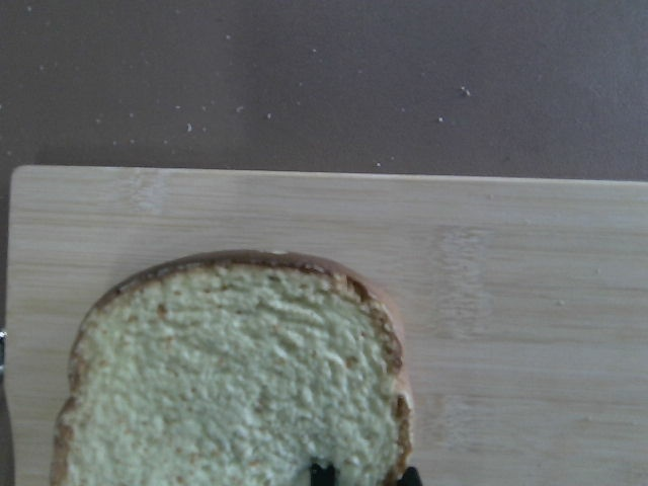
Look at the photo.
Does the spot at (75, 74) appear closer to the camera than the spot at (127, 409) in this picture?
No.
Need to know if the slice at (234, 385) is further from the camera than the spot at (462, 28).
No.
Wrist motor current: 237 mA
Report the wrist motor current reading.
237 mA
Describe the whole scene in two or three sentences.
A slice of bread with a brown crust lies on a pale wooden board, which rests on a dark grey-brown surface. Small light crumbs are scattered over the surface beyond the board. Dark tips, probably the gripper's, show at the bottom edge near the bread.
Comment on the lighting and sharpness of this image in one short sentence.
The lighting is dim and the image is slightly soft and grainy.
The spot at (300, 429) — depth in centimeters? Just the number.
13.8
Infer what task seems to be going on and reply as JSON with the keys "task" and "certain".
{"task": "handling a slice of bread on a wooden board, possibly to prepare food", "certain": false}
